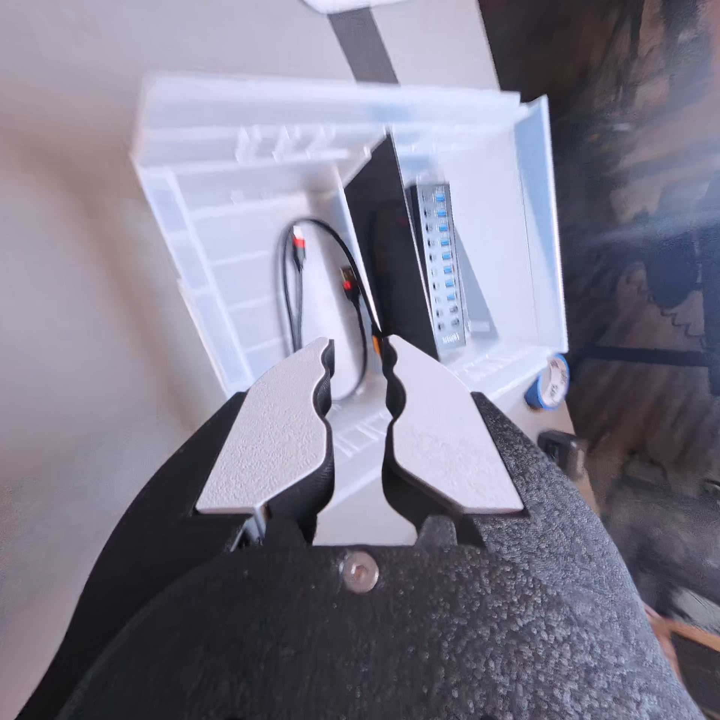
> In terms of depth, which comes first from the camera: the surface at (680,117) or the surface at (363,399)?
That's the surface at (363,399).
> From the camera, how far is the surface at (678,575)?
Roughly 258.4 cm from the viewpoint.
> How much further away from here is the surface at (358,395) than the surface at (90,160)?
By about 11.2 cm.
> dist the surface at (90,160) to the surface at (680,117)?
About 174.2 cm, straight-line.
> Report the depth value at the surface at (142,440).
Approximately 21.5 cm.
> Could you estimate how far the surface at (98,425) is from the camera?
It's roughly 20.2 cm from the lens.
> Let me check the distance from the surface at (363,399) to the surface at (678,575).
Approximately 399.2 cm.
